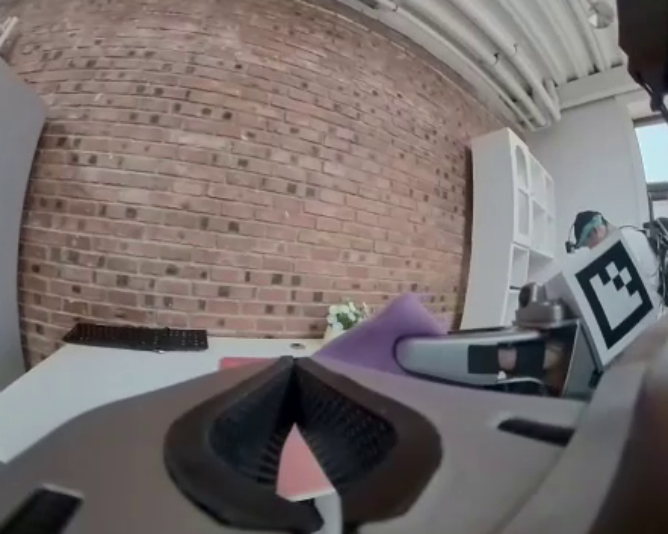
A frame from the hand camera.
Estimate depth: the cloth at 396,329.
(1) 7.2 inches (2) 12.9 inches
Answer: 1
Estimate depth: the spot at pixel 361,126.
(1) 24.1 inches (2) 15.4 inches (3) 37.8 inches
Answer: 3
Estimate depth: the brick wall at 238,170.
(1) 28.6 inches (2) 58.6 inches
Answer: 1
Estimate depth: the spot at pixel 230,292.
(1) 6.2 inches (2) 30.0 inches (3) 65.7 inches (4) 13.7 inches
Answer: 2
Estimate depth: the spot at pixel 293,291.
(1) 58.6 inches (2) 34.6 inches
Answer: 2
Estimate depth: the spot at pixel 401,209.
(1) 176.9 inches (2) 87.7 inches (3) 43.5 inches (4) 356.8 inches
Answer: 3
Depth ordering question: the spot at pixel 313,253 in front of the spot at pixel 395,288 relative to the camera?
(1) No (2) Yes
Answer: 2
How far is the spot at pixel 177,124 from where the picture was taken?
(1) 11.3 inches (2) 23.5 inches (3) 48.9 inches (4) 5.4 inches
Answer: 2
